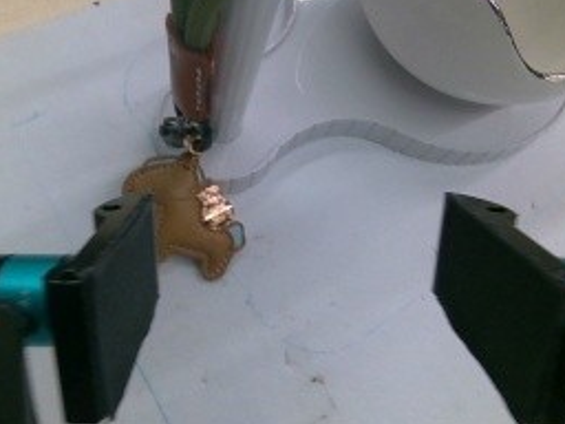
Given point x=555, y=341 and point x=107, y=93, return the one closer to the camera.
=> point x=555, y=341
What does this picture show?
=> A brown animal-shaped charm on a strap lies on a marked white surface between two dark gripper fingers, with a rounded white object behind it.
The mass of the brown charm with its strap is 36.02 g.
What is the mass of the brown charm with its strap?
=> The brown charm with its strap has a mass of 36.02 g.
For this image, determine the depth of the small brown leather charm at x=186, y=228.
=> 200mm
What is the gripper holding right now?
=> Nothing; its fingers are open.
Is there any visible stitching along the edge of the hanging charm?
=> Yes, there is.
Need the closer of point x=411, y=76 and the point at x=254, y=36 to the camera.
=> the point at x=254, y=36
